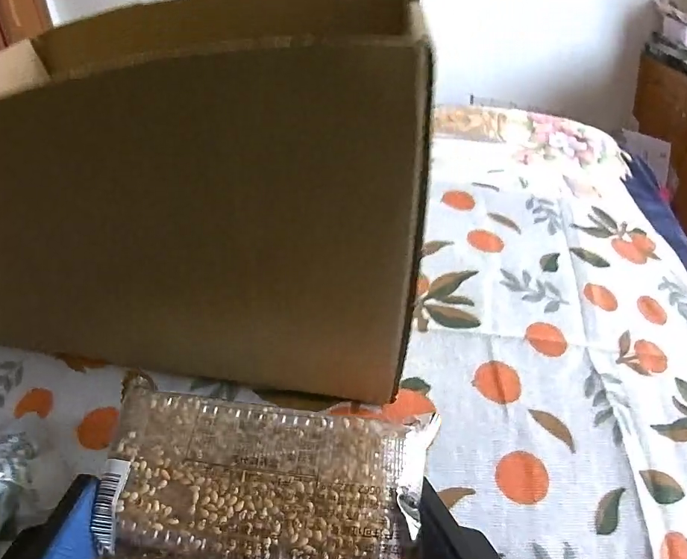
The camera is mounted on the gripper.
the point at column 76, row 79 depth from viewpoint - 0.09 meters
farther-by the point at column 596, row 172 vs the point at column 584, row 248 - 0.68 meters
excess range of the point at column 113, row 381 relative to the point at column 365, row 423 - 0.06 meters
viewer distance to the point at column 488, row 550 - 0.08 meters
